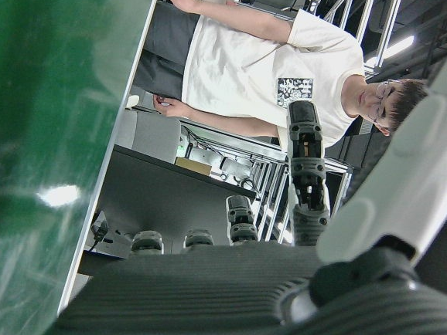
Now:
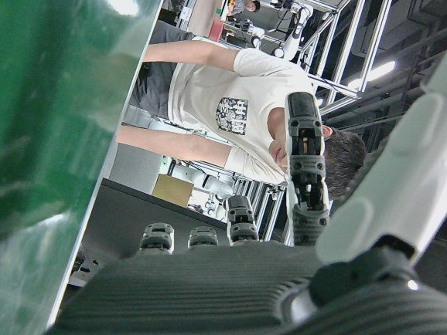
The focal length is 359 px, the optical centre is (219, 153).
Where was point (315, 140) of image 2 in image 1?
moved
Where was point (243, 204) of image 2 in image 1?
moved
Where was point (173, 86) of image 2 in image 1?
[187, 67]
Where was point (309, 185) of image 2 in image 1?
moved
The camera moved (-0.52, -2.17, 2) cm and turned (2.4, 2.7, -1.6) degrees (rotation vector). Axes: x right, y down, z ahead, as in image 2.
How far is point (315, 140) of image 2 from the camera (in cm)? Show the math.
Match in image 1: it moved, so can't triangulate
Estimated depth ≈ 18.3 cm
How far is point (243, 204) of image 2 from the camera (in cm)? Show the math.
Match in image 1: it moved, so can't triangulate
Estimated depth ≈ 24.5 cm
